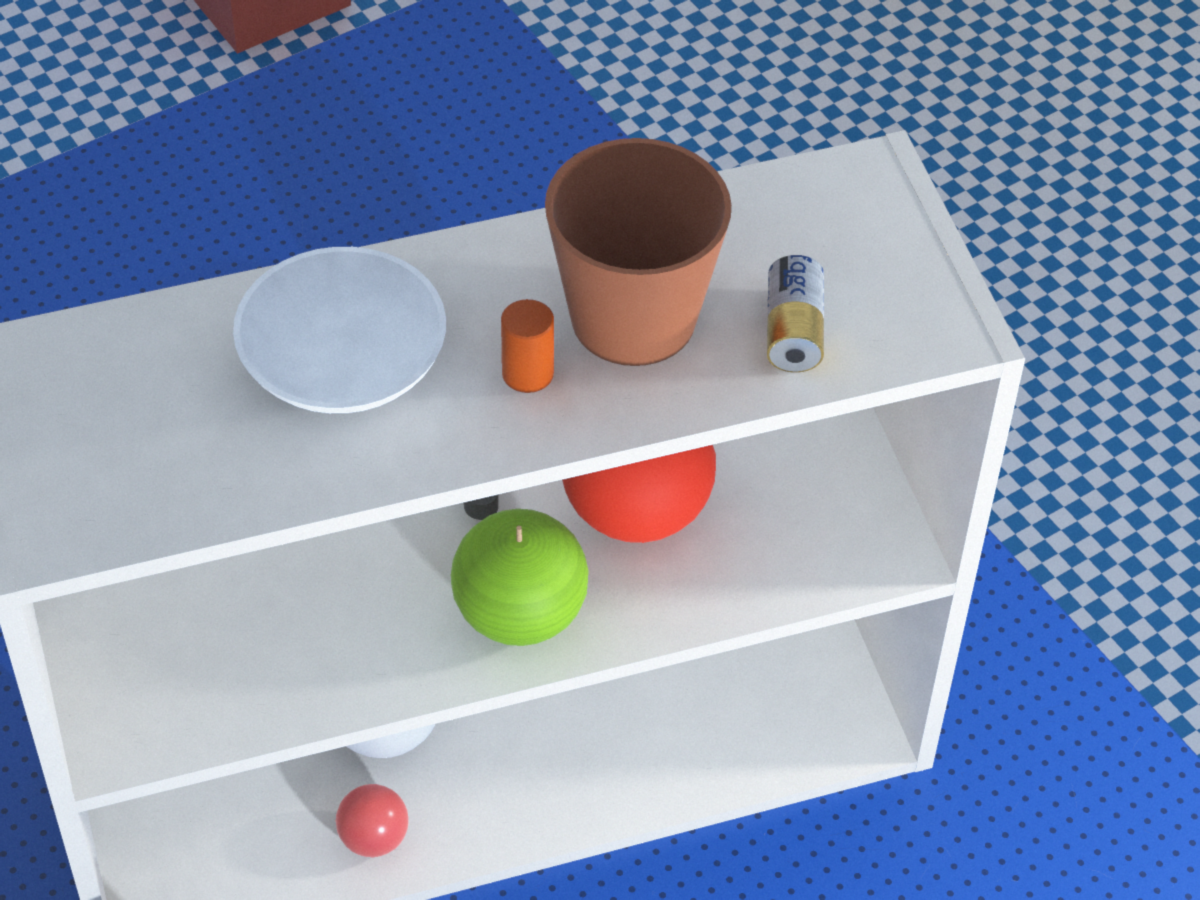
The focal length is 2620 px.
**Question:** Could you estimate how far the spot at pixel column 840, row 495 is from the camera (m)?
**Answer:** 1.38

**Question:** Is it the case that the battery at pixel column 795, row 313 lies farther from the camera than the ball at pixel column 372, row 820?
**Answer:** No

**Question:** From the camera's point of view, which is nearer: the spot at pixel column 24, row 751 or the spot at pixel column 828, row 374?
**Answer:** spot at pixel column 828, row 374

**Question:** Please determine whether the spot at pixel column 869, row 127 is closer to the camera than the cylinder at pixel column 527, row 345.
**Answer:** No

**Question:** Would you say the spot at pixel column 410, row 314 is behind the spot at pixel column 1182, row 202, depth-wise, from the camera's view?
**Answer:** No

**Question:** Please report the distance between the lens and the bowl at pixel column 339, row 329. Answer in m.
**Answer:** 1.21

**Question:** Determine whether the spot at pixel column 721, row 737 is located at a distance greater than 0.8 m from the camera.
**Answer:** Yes

